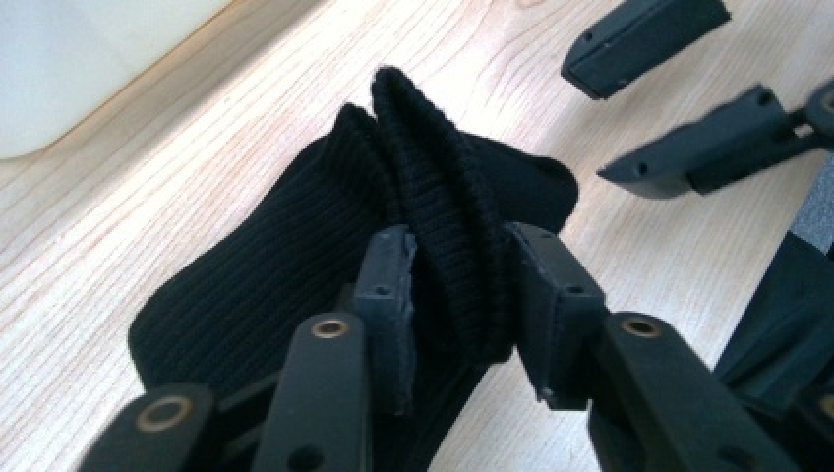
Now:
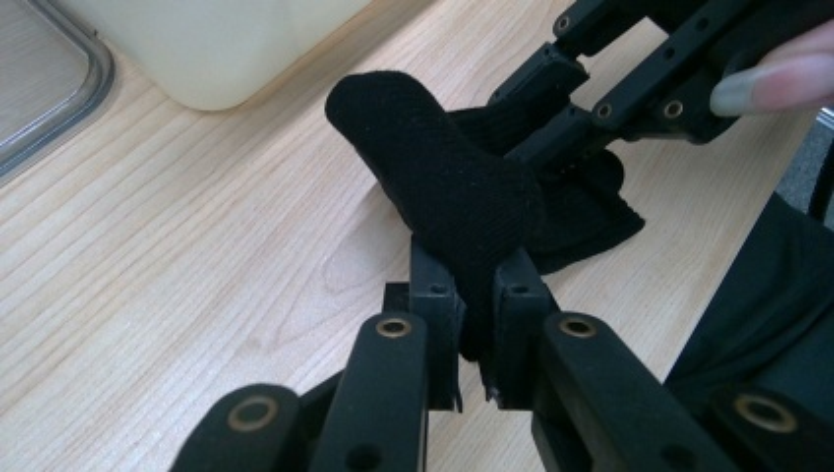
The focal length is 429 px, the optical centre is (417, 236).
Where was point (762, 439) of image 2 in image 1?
on the gripper
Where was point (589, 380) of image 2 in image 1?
on the gripper
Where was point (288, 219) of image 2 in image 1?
[114, 317]
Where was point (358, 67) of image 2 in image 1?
[226, 87]
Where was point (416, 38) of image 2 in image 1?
[308, 42]
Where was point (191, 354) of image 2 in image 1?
out of view
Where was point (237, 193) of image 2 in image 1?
[40, 281]
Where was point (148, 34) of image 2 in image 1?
out of view
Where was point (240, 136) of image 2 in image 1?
[50, 194]
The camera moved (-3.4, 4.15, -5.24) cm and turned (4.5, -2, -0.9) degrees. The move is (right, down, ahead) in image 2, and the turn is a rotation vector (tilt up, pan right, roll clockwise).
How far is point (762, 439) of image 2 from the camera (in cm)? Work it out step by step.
Match in image 1: it moves with the camera, so can't triangulate
Depth ~ 5.1 cm
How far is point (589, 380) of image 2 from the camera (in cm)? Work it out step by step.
Match in image 1: it moves with the camera, so can't triangulate
Depth ~ 6.0 cm
